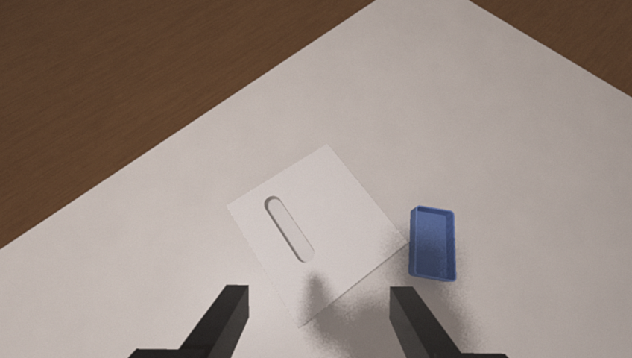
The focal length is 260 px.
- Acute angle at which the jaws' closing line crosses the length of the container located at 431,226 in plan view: 81 degrees
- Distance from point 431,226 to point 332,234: 0.121m
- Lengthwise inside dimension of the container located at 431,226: 0.074m
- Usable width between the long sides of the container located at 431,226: 0.040m
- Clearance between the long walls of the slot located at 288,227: 0.020m
